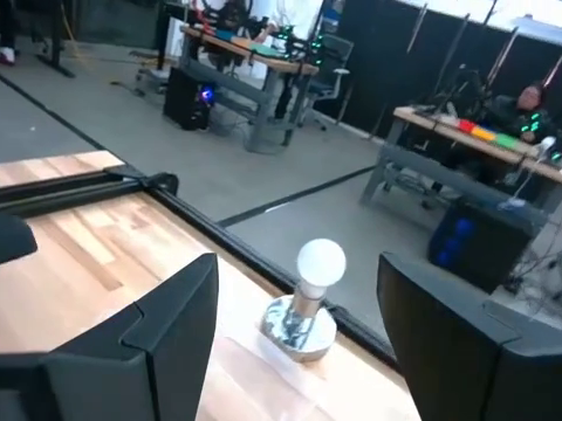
Q1. If you measured from the camera, would the spot at pixel (186, 158) or the spot at pixel (90, 84) be closer?
A: the spot at pixel (90, 84) B: the spot at pixel (186, 158)
A1. B

Q2. For this image, determine the depth of the spot at pixel (552, 322).
A: 1.2 metres B: 2.5 metres
A2. B

Q3. quick q: the spot at pixel (231, 174) farther from cam than the spot at pixel (175, 329)?
A: Yes B: No
A3. A

Q4. What is the distance between the camera and the spot at pixel (463, 82)?
A: 5.1 metres B: 7.6 metres C: 2.3 metres D: 3.4 metres
A4. D

Q5. So how far is the spot at pixel (231, 174) from the spot at pixel (463, 82)?
A: 4.3 metres B: 2.2 metres
A5. B

Q6. Let me know whether the spot at pixel (432, 368) is farther from the camera than 0.2 metres.
A: Yes B: No
A6. B

